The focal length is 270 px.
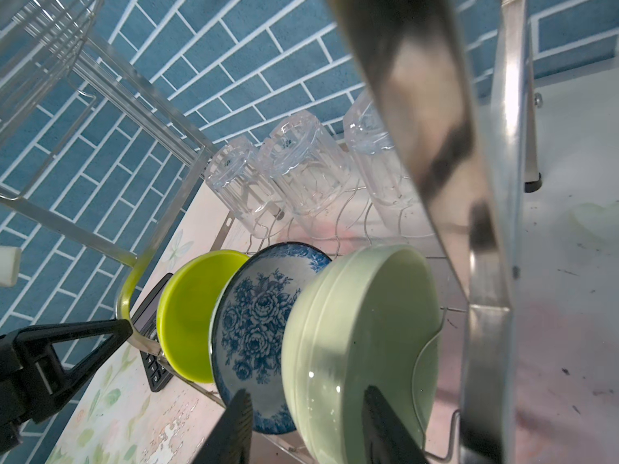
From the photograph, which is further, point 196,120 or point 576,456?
point 196,120

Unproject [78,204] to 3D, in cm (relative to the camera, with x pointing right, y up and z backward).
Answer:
(-49.4, 5.5, -57.5)

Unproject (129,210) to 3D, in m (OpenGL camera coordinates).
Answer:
(-0.432, 0.046, -0.647)

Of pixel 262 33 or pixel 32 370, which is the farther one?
pixel 262 33

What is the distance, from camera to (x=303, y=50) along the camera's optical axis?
39.7 centimetres

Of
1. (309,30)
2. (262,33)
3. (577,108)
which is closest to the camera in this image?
(577,108)

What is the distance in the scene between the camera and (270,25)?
38.4 cm

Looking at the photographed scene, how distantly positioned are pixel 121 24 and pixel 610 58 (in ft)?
2.190

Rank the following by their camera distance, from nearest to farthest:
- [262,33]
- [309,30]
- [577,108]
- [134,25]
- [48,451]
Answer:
1. [577,108]
2. [309,30]
3. [262,33]
4. [134,25]
5. [48,451]

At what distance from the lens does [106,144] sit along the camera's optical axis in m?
0.615

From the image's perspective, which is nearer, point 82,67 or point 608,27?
point 608,27

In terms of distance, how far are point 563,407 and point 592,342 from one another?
4.4 cm

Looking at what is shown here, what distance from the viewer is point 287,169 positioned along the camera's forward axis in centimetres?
23.3

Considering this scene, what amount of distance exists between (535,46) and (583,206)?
184 millimetres

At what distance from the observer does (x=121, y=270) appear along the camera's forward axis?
2.079ft

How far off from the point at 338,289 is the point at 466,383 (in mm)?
60

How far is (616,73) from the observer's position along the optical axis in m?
0.259

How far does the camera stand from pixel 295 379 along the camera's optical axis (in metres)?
0.116

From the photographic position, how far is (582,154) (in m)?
0.240

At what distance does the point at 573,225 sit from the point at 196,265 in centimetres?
30.1

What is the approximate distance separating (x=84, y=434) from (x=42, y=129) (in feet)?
1.785

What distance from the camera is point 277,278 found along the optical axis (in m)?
0.212

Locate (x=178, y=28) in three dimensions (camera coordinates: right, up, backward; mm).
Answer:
(-209, 300, -443)
